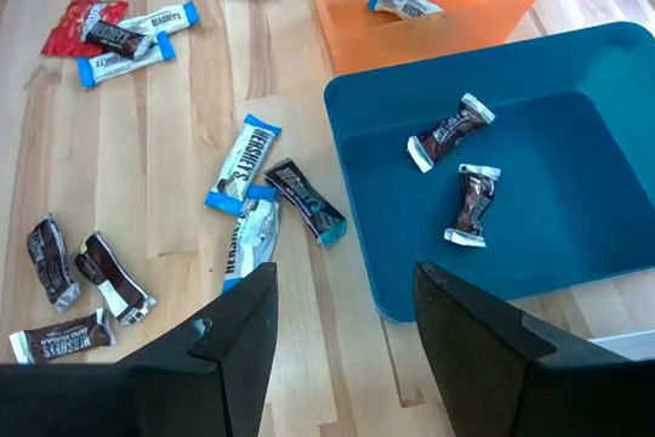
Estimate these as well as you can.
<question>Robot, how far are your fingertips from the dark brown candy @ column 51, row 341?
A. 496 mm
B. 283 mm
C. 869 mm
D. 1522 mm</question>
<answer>B</answer>
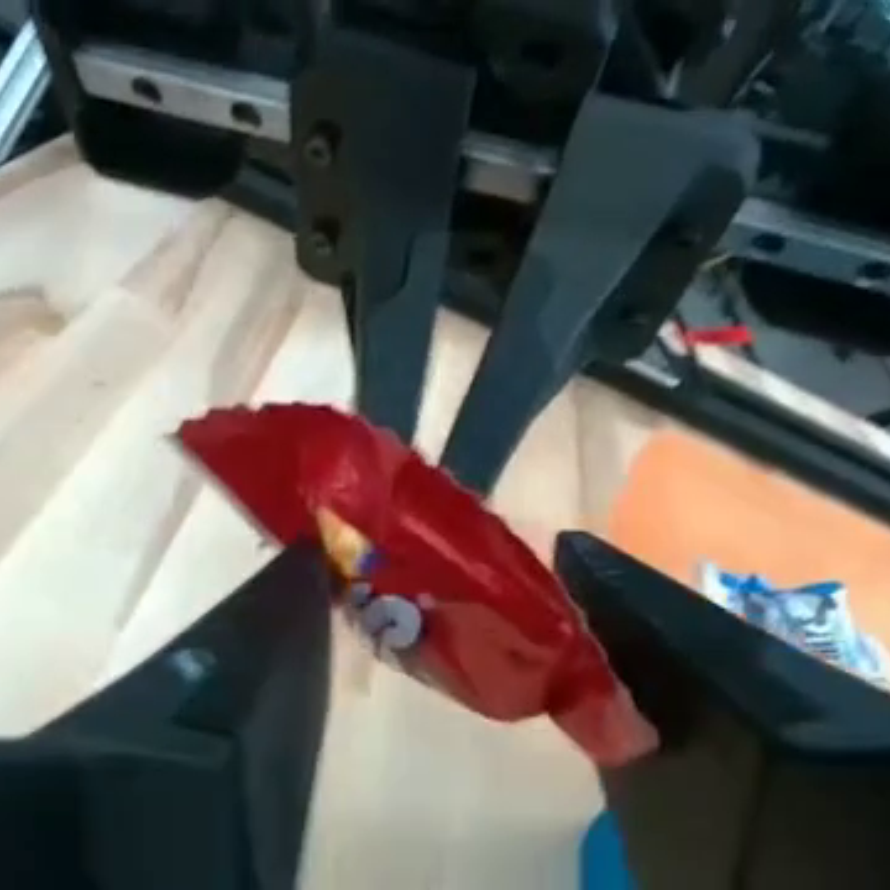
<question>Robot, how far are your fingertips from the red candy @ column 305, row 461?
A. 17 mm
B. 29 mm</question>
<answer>B</answer>
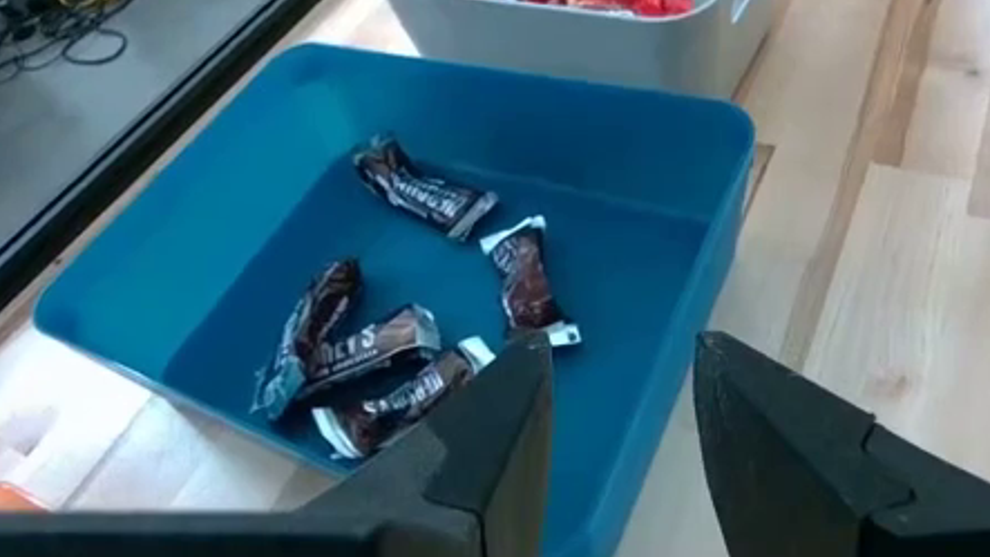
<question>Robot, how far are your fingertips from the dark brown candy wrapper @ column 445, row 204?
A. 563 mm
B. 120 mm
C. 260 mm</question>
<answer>C</answer>
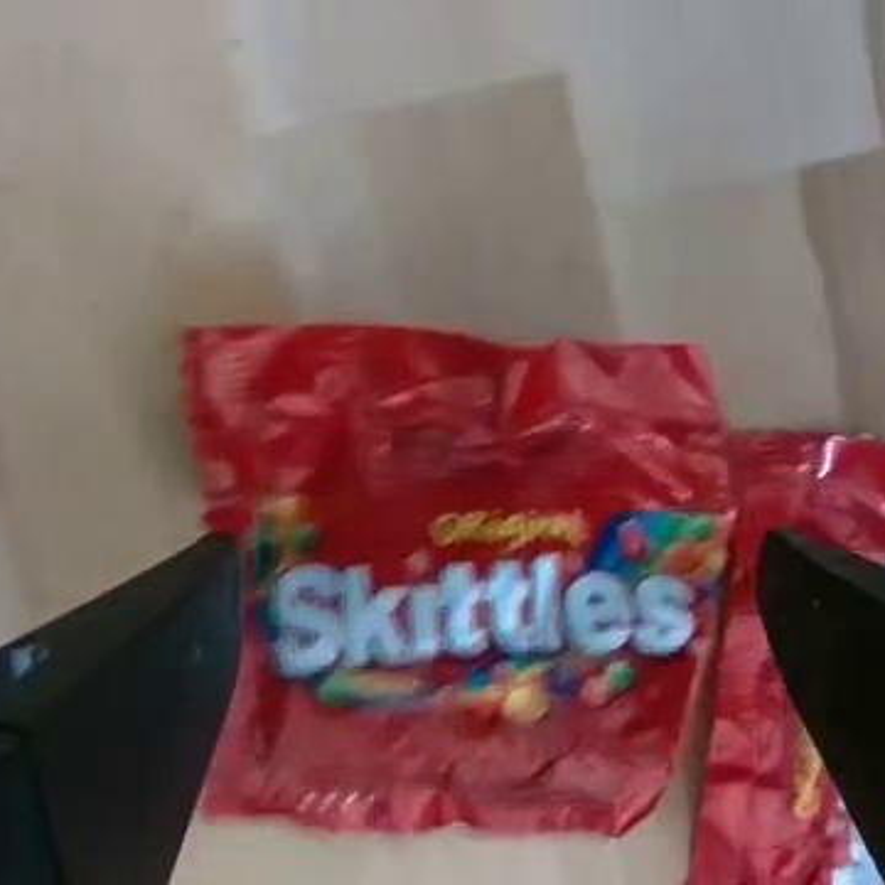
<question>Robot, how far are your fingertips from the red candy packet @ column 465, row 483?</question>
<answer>16 mm.</answer>
